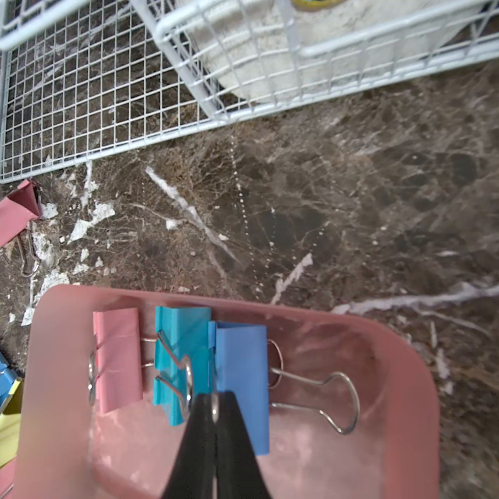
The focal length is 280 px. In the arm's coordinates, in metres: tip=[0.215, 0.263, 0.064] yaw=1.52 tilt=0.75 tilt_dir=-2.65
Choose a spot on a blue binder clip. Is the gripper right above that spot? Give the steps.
Blue binder clip: at (242, 367)
Going straight down, the gripper lands at: (244, 383)
Error right in the image ~ 0.000 m
Error up in the image ~ 0.006 m
Image right, in the arm's axes = (cos(yaw), sin(yaw)) = (cos(1.52), sin(1.52)) = (0.051, 0.999)
Image up, in the arm's axes = (-sin(yaw), cos(yaw)) = (-0.999, 0.051)
Move = error right * image right + error up * image up = 0.000 * (0.051, 0.999) + 0.006 * (-0.999, 0.051) = (-0.006, 0.000) m
New position = tip + move = (0.215, 0.263) + (-0.006, 0.000) = (0.209, 0.263) m
Length of the move = sqrt((-0.006)**2 + 0.000**2) = 0.006 m
Lined up (within 0.02 m)? 0.006 < 0.02, so yes
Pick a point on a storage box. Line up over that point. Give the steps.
Storage box: at (57, 346)
Going straight down, the gripper lands at: (244, 383)
Error right in the image ~ -0.115 m
Error up in the image ~ 0.007 m
Image right, in the arm's axes = (cos(yaw), sin(yaw)) = (cos(1.52), sin(1.52)) = (0.051, 0.999)
Image up, in the arm's axes = (-sin(yaw), cos(yaw)) = (-0.999, 0.051)
Move = error right * image right + error up * image up = -0.115 * (0.051, 0.999) + 0.007 * (-0.999, 0.051) = (-0.013, -0.115) m
New position = tip + move = (0.215, 0.263) + (-0.013, -0.115) = (0.202, 0.148) m
Length of the move = sqrt((-0.013)**2 + (-0.115)**2) = 0.116 m
Lined up before moving (within 0.02 m)? 0.116 >= 0.02, so no
